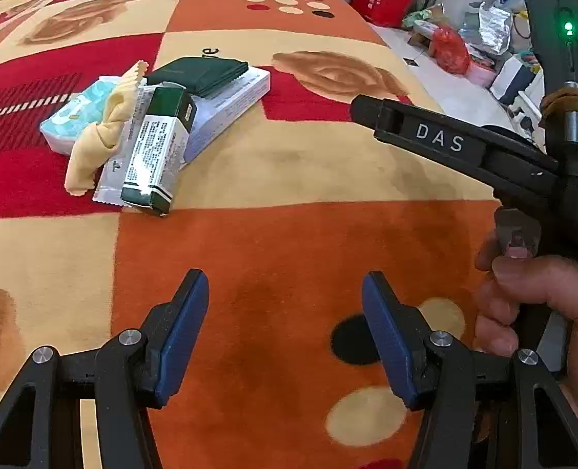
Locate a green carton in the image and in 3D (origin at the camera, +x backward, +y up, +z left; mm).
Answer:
(159, 153), at (-158, 43, 71)

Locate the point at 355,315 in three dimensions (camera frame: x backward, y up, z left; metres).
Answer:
(-0.162, -0.043, -0.035)

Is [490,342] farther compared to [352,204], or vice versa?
[352,204]

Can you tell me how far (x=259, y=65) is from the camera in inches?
10.96

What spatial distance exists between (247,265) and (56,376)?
0.12 m

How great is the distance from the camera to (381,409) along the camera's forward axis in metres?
0.14

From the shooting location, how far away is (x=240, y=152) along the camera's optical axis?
211 millimetres

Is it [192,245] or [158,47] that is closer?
[192,245]

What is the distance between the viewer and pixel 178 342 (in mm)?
84

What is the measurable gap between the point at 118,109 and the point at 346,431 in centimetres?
20.3

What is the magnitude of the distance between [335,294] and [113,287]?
0.12 metres

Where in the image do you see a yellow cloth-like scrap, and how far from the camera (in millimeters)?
(100, 143), 151 millimeters

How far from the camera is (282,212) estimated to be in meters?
0.19

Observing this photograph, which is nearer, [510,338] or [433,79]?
[510,338]

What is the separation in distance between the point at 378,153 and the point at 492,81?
6.550 feet

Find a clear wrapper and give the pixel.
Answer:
(120, 168)

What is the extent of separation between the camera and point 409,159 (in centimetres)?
23.7

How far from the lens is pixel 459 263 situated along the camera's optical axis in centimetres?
19.1

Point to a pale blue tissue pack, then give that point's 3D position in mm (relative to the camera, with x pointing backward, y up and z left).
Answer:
(77,114), at (-168, 77, 144)

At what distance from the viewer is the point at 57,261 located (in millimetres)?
145

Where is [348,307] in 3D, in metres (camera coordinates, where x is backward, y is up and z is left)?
(-0.164, -0.039, -0.031)
